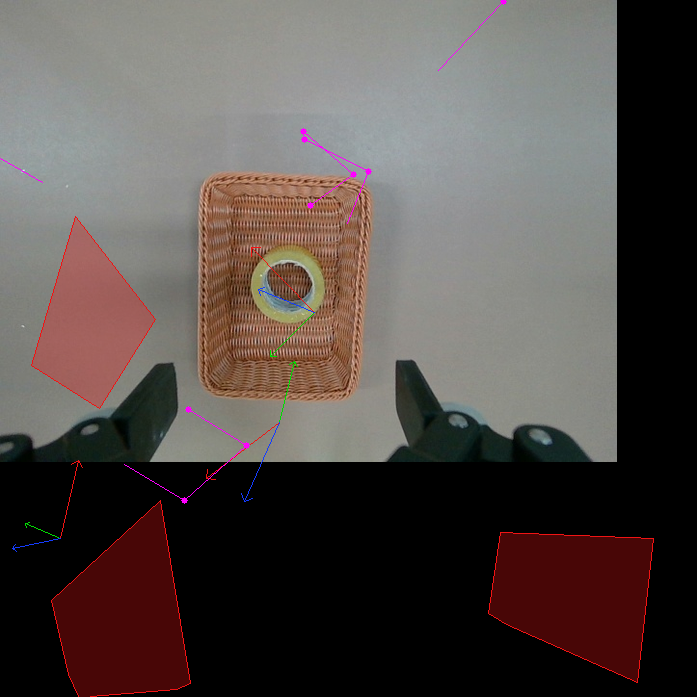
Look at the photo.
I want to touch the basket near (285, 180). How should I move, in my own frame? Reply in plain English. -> Move the gripper 2.1 centimetres left, 9.1 centimetres up and 38.4 centimetres forward.
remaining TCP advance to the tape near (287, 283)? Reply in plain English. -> 42.9 centimetres.
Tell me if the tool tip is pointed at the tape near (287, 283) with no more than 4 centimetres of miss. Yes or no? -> No.
